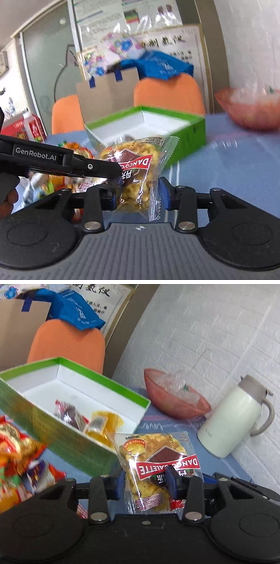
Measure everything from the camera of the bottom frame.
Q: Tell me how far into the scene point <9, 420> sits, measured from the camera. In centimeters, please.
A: ~21.6 centimeters.
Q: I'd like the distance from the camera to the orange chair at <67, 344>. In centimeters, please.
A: ~56.5 centimeters.
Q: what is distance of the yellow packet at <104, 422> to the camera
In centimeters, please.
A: ~25.9 centimeters.
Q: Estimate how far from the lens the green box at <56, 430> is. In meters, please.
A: ~0.193 meters.
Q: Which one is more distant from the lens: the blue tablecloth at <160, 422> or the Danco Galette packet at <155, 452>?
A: The blue tablecloth.
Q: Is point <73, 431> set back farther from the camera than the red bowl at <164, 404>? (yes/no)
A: No.
